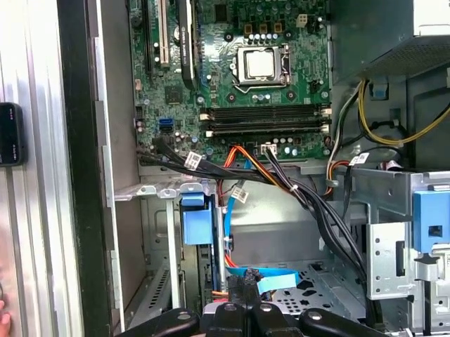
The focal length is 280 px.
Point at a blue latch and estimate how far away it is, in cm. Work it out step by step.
Location: (430, 203)
Edge pixels: (431, 191), (431, 250)
Span in pixels = 250 − 191 = 59 px
Real span ≈ 4.5 cm
Distance = focal length × real span / span in pixels = 280 × 4.5 / 59 = 21.4 cm
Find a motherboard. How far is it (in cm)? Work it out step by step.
Location: (230, 73)
Edge pixels: (134, 81), (328, 81)
Span in pixels = 328 − 134 = 194 px
Real span ≈ 24.1 cm
Distance = focal length × real span / span in pixels = 280 × 24.1 / 194 = 34.8 cm
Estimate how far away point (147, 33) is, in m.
0.33
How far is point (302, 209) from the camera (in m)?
0.38
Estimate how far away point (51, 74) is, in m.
0.35
